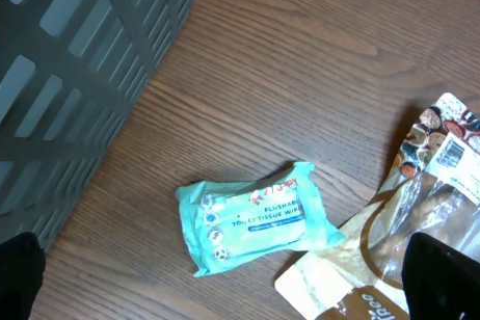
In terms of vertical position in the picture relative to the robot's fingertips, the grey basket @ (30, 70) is further up.
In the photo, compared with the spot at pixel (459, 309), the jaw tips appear higher.
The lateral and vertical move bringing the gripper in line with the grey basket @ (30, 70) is 0.067 m to the left and 0.038 m up.
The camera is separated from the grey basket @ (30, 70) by 0.128 m.
